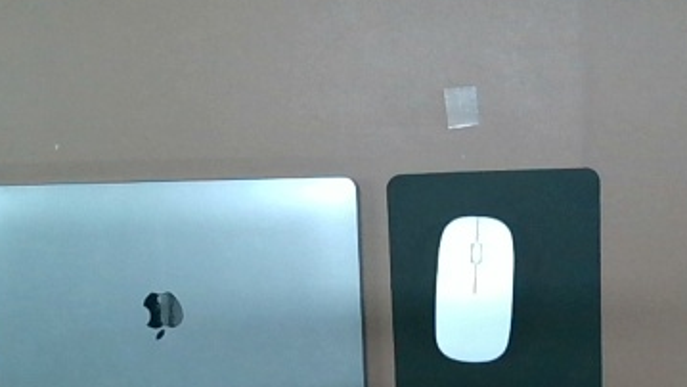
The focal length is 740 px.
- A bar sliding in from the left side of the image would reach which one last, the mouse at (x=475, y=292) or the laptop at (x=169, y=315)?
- the mouse
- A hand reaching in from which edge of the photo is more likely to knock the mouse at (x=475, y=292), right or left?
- right
